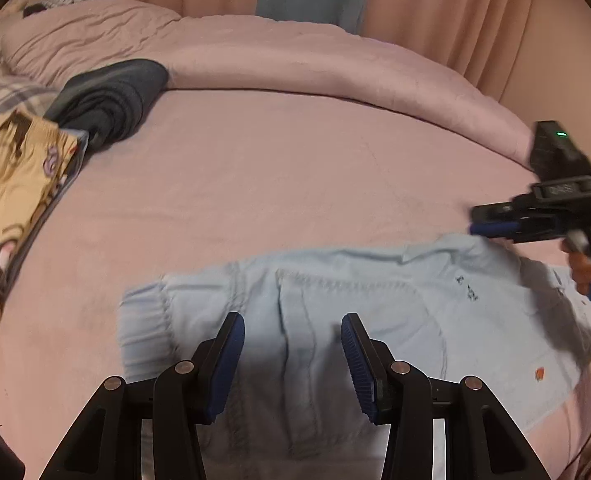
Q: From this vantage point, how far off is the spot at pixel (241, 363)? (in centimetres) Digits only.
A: 12.3
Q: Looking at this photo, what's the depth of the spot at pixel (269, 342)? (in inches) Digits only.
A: 5.2
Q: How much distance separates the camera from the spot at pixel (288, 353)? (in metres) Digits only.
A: 0.129
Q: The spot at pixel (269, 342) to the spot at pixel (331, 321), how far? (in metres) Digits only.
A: 0.039
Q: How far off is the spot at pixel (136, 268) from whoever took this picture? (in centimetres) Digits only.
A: 15.8
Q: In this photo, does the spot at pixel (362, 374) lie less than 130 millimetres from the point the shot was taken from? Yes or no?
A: Yes
